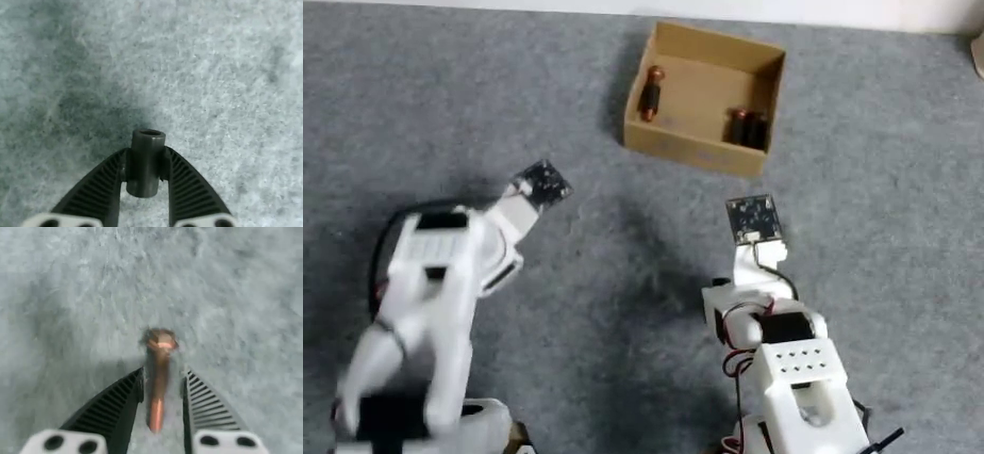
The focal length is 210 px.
> distance from camera to the bolt located at 158,388, in inches?
5.7
> distance from camera to the surface at 80,387, in inches?
6.2
> distance from camera to the surface at 225,397, in inches?
5.4
> distance from camera to the surface at 203,322, in inches?
5.1
